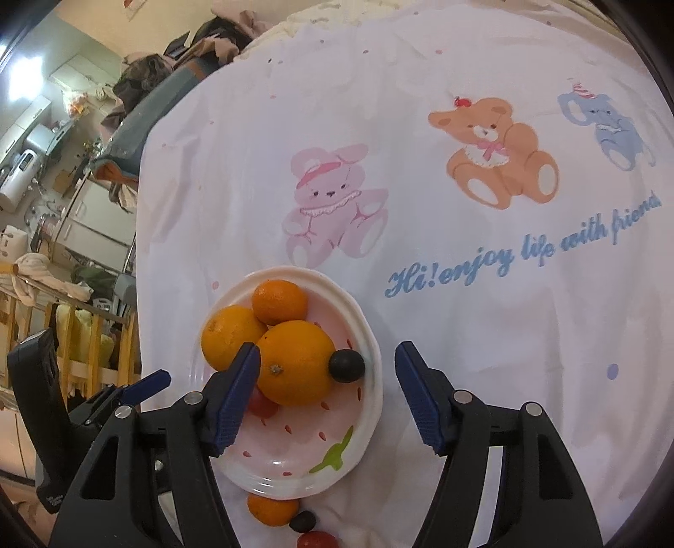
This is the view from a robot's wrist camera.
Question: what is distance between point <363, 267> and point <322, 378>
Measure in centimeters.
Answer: ~8.9 cm

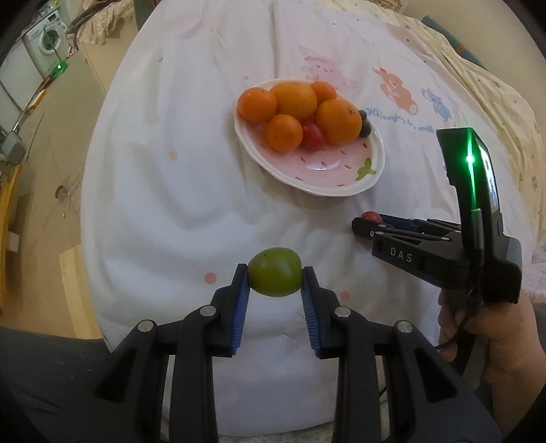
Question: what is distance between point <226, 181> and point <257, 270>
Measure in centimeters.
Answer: ~12.1 cm

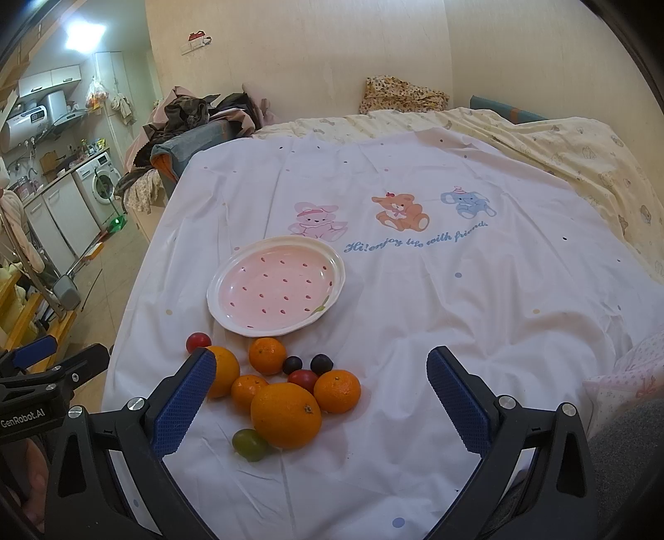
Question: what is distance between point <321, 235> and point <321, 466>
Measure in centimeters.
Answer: ~36.3 cm

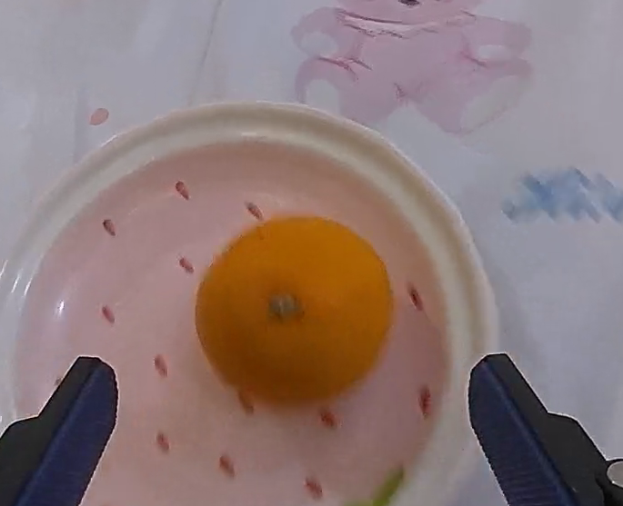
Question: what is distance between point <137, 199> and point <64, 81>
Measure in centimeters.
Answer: ~9.8 cm

